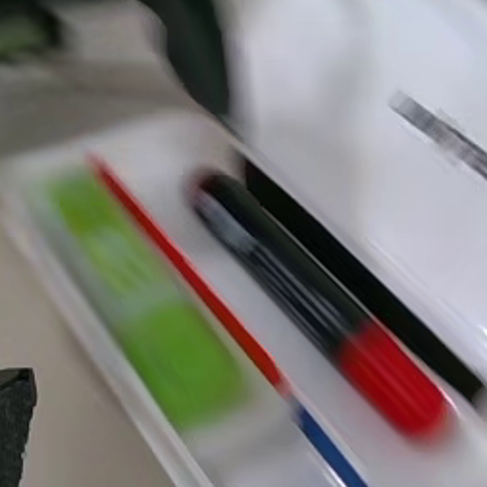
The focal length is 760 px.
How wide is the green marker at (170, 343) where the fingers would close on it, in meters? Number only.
0.027
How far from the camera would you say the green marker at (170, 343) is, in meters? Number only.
0.229
